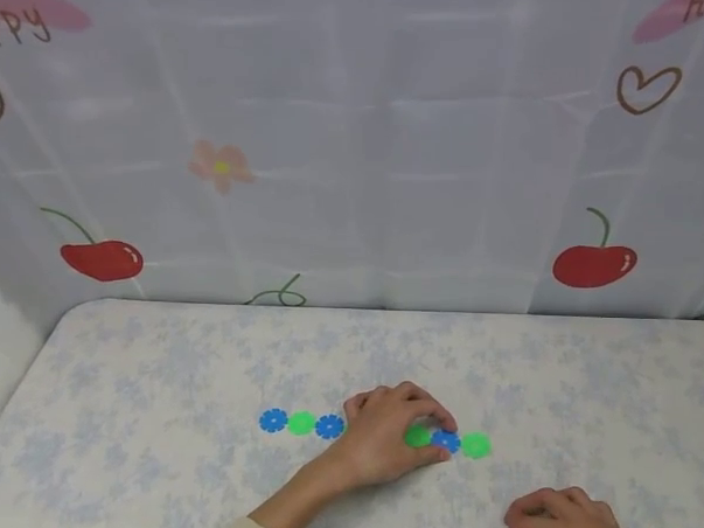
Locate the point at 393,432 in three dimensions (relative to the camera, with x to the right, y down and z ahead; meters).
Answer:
(0.041, 0.184, 0.530)

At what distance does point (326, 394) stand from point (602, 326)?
0.37 metres

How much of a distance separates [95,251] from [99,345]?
136mm

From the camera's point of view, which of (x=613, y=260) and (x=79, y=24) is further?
(x=613, y=260)

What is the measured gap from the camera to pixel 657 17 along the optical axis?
446 mm

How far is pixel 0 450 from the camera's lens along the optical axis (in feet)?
2.07

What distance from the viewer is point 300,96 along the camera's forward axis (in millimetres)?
539

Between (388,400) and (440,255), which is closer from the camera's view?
(388,400)

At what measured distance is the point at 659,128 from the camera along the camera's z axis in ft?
1.72

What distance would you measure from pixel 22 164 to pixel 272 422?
1.346 feet

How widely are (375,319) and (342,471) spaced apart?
281mm

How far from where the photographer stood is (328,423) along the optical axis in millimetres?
622

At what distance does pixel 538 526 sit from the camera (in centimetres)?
45.5

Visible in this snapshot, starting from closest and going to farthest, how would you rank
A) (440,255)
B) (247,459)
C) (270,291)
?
(247,459) → (440,255) → (270,291)

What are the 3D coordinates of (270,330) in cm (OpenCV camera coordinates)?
(-10.7, 9.8, 73.4)

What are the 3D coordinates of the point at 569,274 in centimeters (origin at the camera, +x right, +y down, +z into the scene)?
(26.7, 1.4, 67.4)

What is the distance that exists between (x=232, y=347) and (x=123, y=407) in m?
0.15

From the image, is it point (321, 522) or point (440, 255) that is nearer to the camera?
point (321, 522)

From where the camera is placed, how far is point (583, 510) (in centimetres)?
47.1

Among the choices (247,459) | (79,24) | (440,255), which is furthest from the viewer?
(440,255)

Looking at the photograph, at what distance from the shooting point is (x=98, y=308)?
0.78 m

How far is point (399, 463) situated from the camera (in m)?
0.52

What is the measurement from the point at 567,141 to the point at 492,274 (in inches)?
8.19
